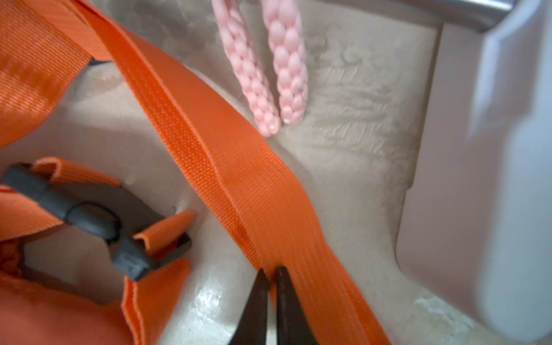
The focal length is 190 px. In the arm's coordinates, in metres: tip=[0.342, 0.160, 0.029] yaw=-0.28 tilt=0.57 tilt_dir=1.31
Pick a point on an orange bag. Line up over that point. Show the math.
Orange bag: at (54, 34)
Where the gripper would land: (274, 281)
Error right in the image: about -0.112 m
Error up in the image: about 0.114 m
Image right, in the arm's axes = (cos(yaw), sin(yaw)) = (cos(-0.28), sin(-0.28)) = (0.961, -0.276)
Image up, in the arm's axes = (-sin(yaw), cos(yaw)) = (0.276, 0.961)
Move = error right * image right + error up * image up = -0.112 * (0.961, -0.276) + 0.114 * (0.276, 0.961) = (-0.076, 0.140) m
New position = tip + move = (0.342, 0.160) + (-0.076, 0.140) = (0.266, 0.300) m
Length of the move = sqrt((-0.076)^2 + 0.140^2) = 0.159 m
Lined up to begin with (within 0.02 m)? 0.159 >= 0.02, so no
